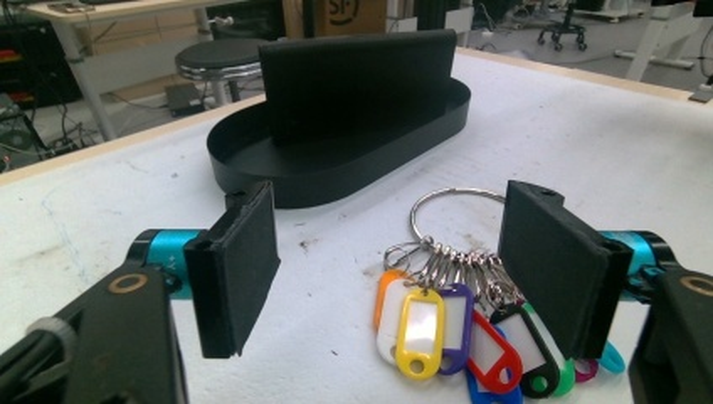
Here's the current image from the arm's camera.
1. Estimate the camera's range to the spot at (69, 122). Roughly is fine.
Its depth is about 1959 millimetres.
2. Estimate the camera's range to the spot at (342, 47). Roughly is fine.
Its depth is about 323 millimetres.
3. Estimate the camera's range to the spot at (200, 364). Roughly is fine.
Its depth is about 178 millimetres.
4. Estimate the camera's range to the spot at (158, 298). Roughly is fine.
Its depth is about 62 millimetres.
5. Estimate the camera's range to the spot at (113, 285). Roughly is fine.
Its depth is about 67 millimetres.
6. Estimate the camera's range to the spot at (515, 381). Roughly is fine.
Its depth is about 154 millimetres.
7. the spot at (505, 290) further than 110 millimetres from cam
yes
